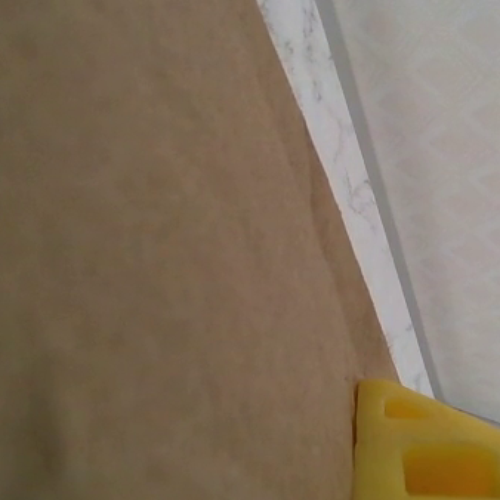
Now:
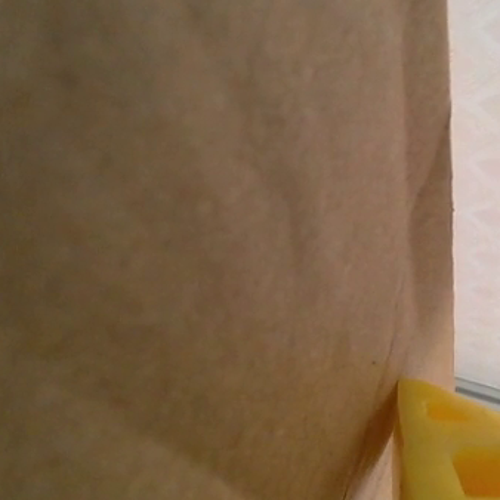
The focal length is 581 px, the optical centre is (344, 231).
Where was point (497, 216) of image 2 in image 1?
out of view
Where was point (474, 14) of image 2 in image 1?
out of view
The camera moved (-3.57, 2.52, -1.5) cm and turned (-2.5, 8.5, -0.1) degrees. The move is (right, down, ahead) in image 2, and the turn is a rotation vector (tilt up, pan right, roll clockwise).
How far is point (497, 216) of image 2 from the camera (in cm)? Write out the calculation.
Same point in image 1: out of view, so can't triangulate
Depth ≈ 51.6 cm
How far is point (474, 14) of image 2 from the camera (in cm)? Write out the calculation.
Same point in image 1: out of view, so can't triangulate
Depth ≈ 37.2 cm
